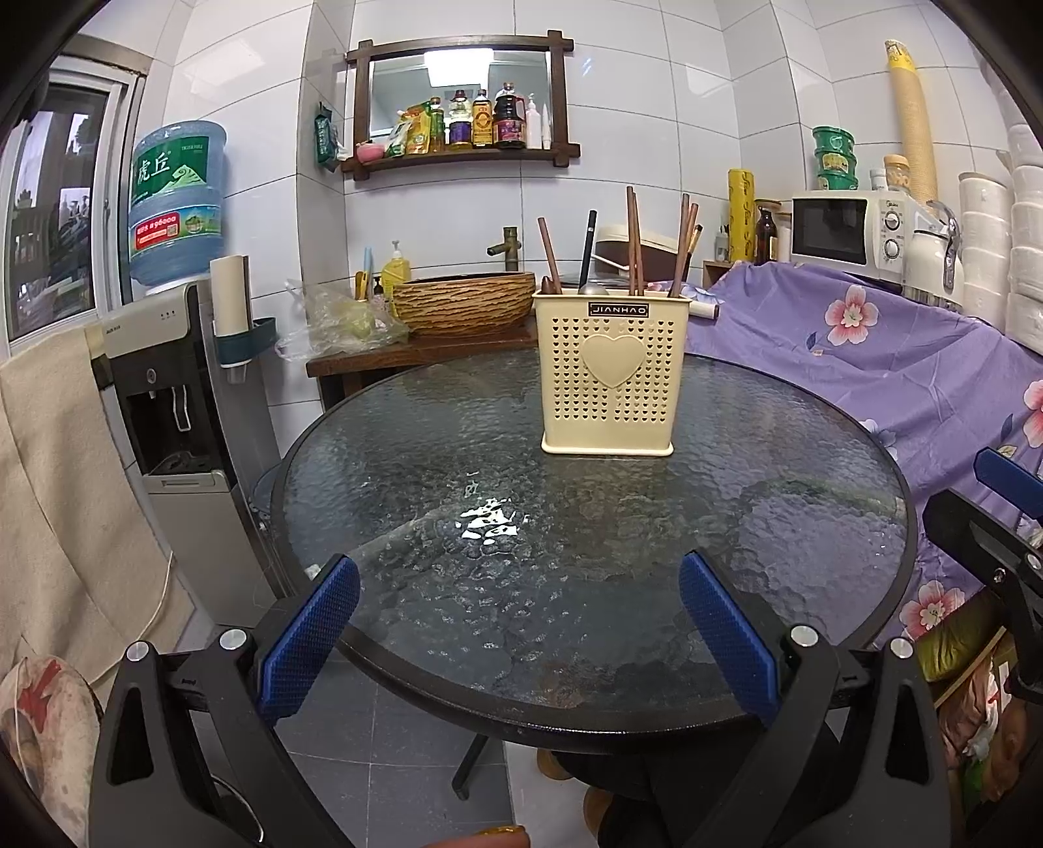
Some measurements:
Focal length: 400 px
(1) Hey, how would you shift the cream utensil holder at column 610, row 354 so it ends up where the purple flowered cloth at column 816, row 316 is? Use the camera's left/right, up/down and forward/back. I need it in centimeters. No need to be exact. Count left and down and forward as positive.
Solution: [-67, -24, 44]
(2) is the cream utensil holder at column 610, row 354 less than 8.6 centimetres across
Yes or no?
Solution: No.
